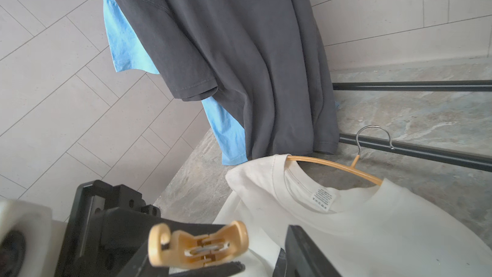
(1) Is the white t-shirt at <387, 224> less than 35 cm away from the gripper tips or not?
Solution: Yes
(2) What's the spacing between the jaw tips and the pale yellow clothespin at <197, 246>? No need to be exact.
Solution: ~0.02 m
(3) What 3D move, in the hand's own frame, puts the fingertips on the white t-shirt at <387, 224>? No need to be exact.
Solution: Right 0.19 m, then down 0.13 m, then forward 0.11 m
